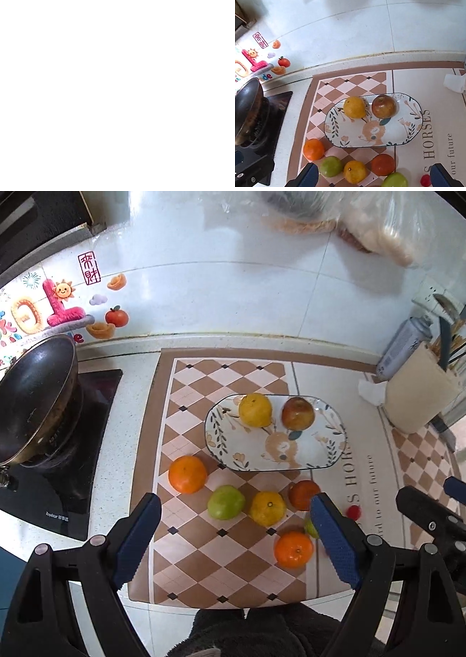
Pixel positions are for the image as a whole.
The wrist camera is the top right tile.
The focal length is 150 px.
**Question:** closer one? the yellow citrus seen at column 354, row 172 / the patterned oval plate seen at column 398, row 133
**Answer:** The yellow citrus

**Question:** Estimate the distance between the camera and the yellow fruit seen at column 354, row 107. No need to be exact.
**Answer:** Approximately 38 centimetres

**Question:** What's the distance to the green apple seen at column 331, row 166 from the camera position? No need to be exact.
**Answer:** Approximately 32 centimetres

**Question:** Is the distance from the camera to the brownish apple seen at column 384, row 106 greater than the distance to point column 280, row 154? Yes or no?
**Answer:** No

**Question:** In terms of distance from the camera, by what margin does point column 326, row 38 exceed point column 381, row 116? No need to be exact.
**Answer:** Approximately 12 centimetres

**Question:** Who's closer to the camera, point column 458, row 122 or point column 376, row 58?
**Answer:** Point column 458, row 122

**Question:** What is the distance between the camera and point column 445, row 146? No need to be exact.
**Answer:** Approximately 30 centimetres

